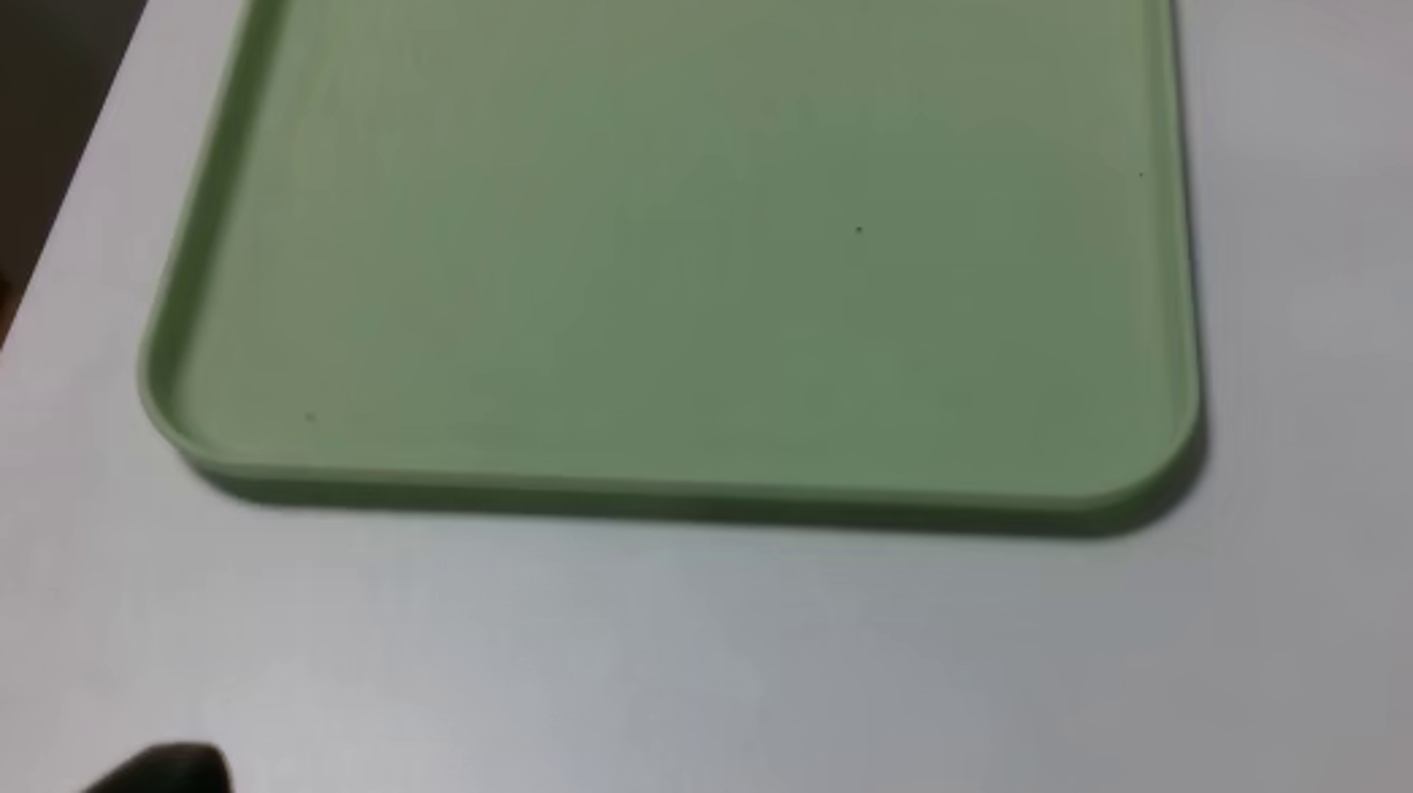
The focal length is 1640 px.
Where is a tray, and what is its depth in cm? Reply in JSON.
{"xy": [729, 109], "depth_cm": 45.4}
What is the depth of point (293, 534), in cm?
38.8
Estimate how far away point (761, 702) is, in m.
0.365
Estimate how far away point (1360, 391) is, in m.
0.406
